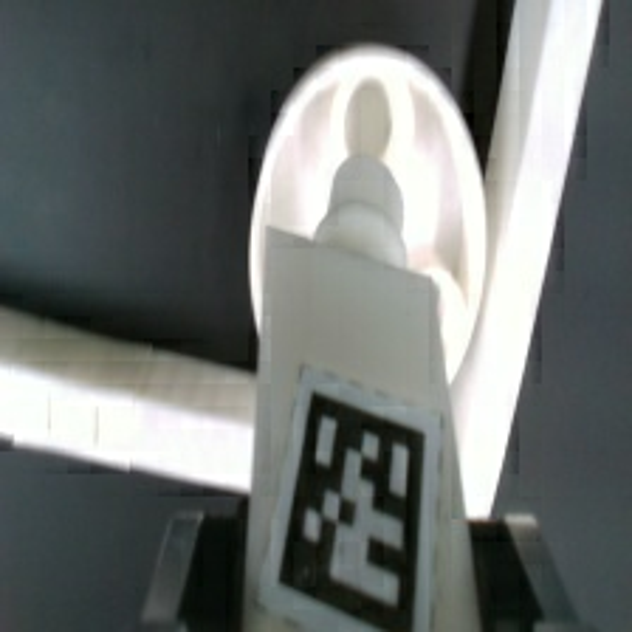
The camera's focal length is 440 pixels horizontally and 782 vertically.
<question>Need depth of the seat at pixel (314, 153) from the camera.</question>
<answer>Approximately 205 mm.</answer>
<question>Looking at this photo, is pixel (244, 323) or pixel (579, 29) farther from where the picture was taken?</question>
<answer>Pixel (244, 323).</answer>
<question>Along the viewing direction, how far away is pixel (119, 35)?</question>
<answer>Approximately 196 mm.</answer>
